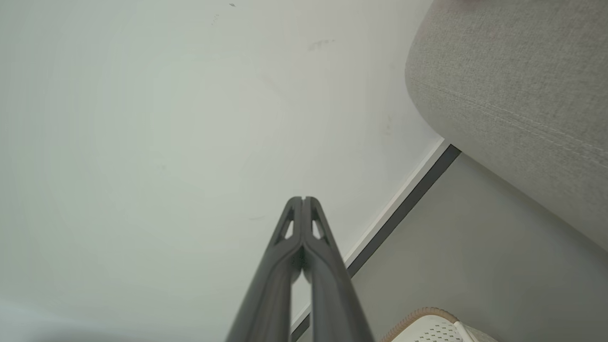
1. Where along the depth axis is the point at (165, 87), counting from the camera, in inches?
Approximately 19.9 inches.
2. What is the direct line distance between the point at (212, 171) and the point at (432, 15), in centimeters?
Approximately 49.5 centimeters.
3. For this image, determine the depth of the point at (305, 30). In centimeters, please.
Approximately 48.9 centimeters.
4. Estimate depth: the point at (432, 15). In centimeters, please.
Approximately 34.7 centimeters.
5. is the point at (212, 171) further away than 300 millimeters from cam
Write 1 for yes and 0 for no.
1
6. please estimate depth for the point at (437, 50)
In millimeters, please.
Approximately 312 millimeters.
